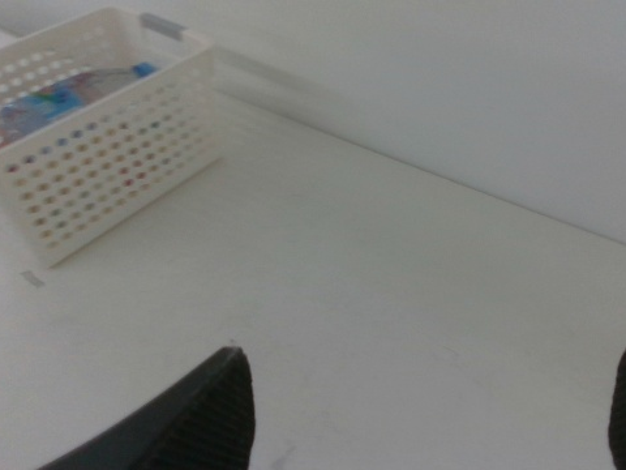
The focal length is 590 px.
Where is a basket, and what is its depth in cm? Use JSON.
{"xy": [108, 149], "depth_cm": 56.8}
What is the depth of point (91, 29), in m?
0.685
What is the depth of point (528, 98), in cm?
56.8
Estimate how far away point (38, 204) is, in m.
0.529
